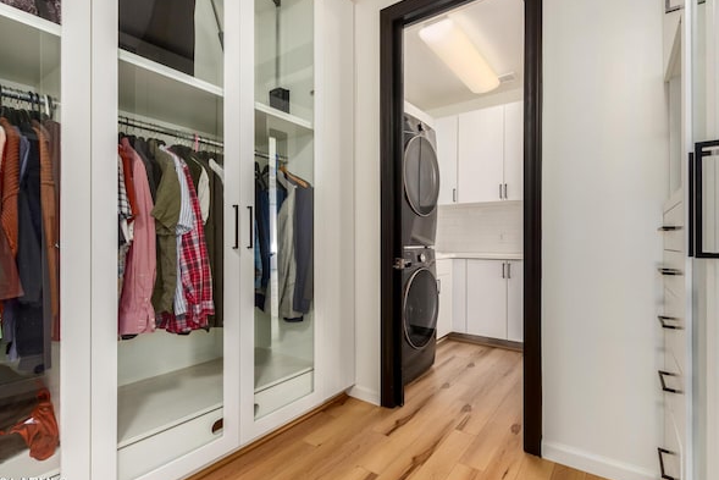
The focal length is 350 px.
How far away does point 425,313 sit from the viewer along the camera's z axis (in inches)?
106

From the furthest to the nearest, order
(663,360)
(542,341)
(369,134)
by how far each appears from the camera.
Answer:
(369,134) > (542,341) > (663,360)

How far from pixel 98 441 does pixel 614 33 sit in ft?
8.43

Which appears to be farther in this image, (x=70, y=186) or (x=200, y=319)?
(x=200, y=319)

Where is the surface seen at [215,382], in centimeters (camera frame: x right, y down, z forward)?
(-65, 65, 161)

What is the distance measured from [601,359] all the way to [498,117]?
103 inches

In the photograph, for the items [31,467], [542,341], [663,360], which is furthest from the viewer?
[542,341]

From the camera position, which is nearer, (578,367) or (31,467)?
(31,467)

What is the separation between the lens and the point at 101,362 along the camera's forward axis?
124 centimetres

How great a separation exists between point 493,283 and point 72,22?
3334 millimetres

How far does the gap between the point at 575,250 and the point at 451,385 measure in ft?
4.55

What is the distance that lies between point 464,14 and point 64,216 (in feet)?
8.90

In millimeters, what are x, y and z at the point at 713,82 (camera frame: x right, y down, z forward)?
(654, -290, 634)

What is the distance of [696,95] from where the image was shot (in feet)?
2.52

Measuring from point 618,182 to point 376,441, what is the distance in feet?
5.47

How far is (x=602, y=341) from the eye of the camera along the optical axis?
152cm

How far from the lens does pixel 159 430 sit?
1.42 m

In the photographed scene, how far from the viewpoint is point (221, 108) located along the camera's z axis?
164 centimetres

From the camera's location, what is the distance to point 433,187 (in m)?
2.92

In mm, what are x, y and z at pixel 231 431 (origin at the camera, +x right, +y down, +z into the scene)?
(-581, 873, 1610)

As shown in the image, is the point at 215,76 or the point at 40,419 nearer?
the point at 40,419

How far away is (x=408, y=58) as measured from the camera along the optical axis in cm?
324

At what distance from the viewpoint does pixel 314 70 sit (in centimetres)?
209
